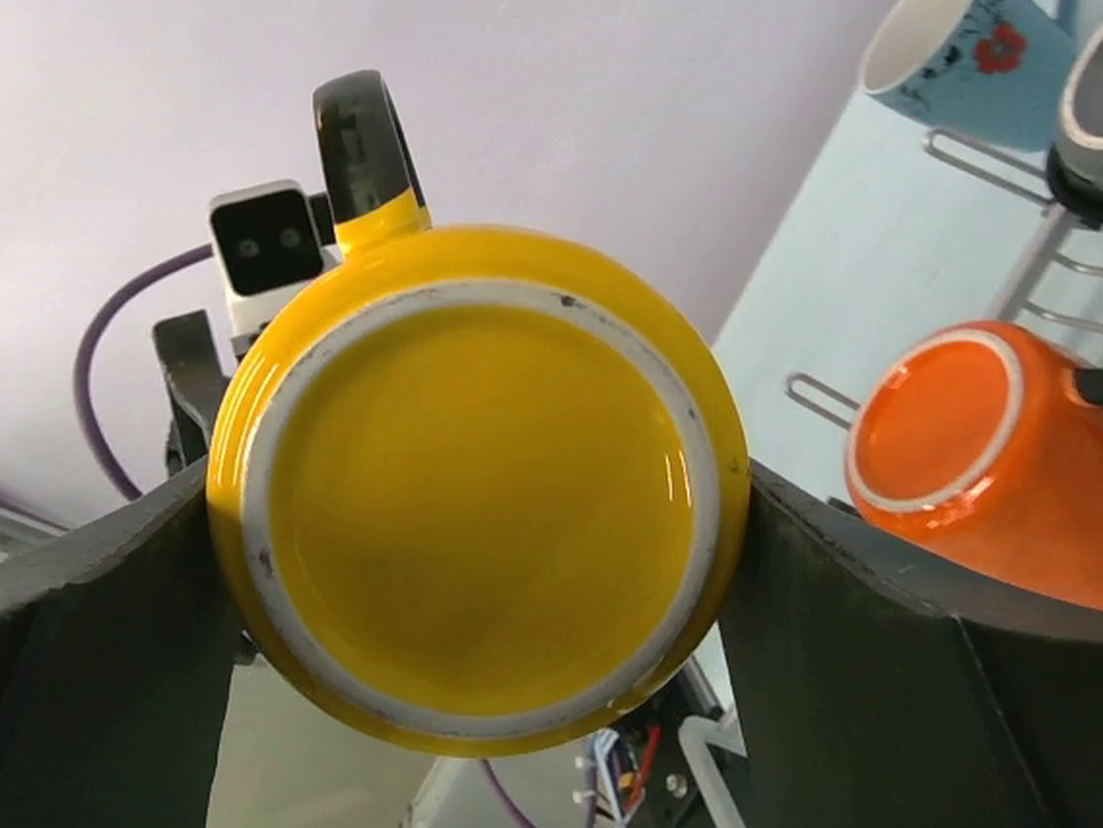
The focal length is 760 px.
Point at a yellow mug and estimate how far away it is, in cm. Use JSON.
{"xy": [478, 483], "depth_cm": 11.1}
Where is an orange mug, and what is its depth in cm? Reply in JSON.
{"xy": [975, 442], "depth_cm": 23.7}
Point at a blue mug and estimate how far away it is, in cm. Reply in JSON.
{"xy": [968, 55], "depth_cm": 39.8}
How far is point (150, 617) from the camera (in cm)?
9.6
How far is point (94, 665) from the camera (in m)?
0.083
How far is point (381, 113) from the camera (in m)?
0.130
